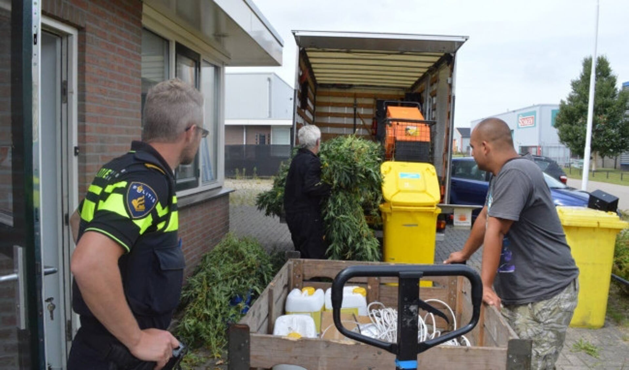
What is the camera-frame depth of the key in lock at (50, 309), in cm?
272.9
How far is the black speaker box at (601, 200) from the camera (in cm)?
573.4
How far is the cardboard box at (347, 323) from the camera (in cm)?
331.6
